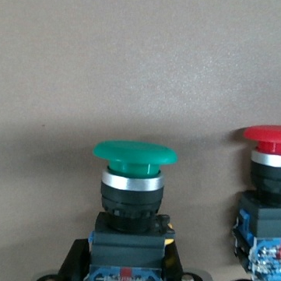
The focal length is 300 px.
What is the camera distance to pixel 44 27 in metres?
0.160

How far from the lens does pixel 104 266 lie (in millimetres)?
131

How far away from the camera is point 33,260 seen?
0.560 feet

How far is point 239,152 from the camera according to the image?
0.549ft

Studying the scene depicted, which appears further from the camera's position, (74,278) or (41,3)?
(41,3)

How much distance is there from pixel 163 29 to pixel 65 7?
53mm

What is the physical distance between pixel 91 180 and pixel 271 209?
0.094 metres

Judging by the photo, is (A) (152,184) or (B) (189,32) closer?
(A) (152,184)

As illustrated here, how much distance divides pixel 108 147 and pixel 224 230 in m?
0.088

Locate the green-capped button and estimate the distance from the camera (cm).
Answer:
(131, 221), 13.2 cm

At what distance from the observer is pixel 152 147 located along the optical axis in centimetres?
13.8

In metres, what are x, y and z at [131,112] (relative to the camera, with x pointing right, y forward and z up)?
(-0.005, 0.164, 0.015)

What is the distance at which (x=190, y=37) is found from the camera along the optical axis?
0.529 ft

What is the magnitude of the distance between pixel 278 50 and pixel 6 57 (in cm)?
14.7

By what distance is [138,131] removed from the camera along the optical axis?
165 mm

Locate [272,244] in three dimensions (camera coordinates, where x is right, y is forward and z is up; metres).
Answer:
(0.064, 0.143, -0.051)

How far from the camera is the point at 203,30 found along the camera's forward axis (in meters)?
0.161
